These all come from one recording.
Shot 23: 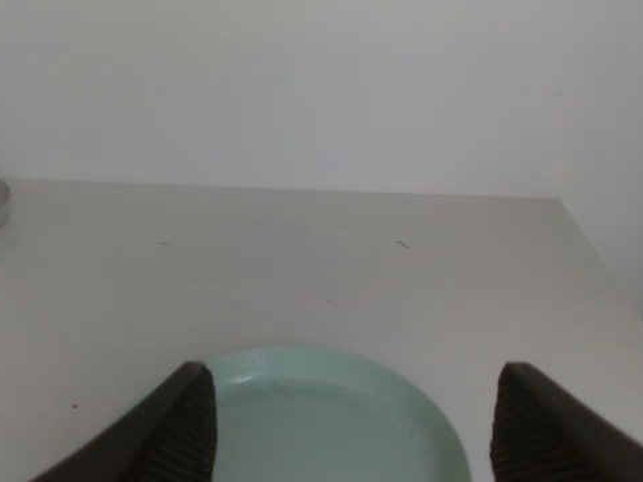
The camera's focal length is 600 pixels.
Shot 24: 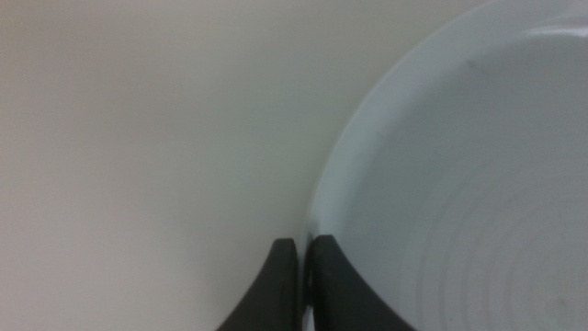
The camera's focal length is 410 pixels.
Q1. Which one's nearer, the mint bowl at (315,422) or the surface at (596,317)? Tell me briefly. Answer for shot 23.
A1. The mint bowl at (315,422) is nearer the lens.

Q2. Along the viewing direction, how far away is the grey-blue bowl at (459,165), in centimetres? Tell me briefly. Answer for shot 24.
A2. Around 13.3 cm.

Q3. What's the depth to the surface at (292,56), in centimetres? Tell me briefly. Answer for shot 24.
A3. The surface at (292,56) sits about 13.9 cm away.

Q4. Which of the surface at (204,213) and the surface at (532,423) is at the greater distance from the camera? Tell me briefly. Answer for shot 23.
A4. I think the surface at (204,213).

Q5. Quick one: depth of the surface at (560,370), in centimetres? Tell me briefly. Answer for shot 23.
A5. About 39.0 cm from the camera.

